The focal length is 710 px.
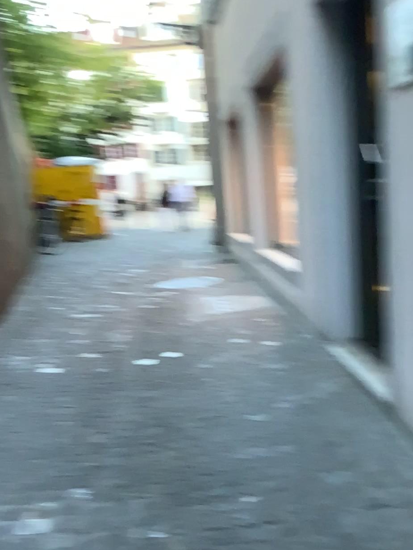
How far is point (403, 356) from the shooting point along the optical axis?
2445 mm

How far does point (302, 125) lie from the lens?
4.45 m

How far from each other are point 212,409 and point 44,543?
138cm

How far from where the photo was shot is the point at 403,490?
2525 millimetres

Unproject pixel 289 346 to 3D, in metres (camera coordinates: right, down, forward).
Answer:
(0.56, 0.48, 4.76)

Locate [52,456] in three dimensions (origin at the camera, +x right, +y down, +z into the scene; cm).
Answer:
(-70, 82, 318)

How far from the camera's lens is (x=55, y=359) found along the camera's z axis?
4.81 metres

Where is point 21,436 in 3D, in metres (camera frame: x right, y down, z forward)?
(-0.90, 0.79, 3.44)

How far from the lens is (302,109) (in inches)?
174

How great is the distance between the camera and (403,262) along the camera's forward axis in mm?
2377

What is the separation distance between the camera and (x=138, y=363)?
15.1ft

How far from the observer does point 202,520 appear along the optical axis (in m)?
2.48

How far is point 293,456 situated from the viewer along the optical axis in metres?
2.93
